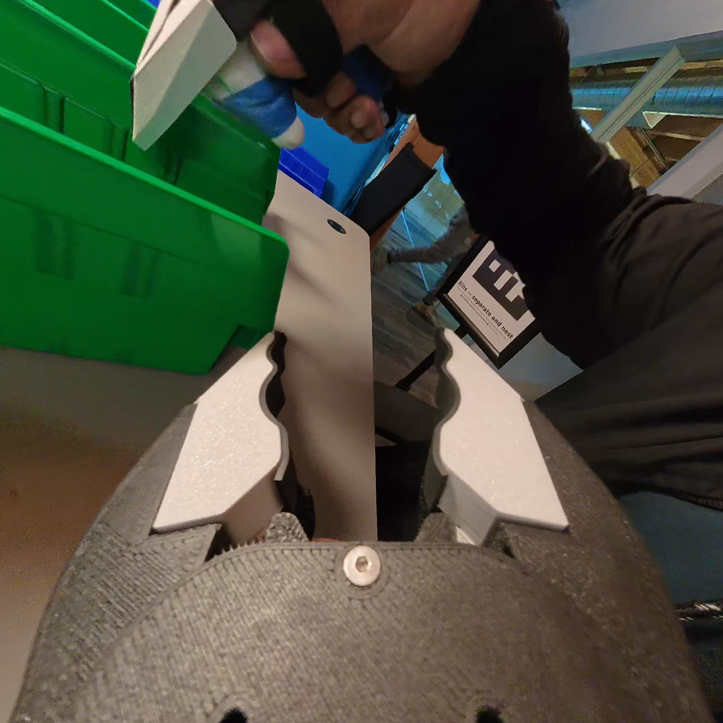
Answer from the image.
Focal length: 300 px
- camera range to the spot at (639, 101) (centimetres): 216
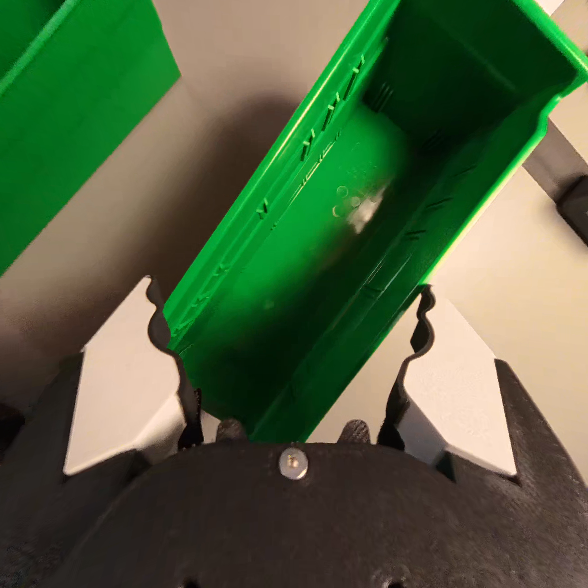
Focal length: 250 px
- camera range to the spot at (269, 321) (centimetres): 23
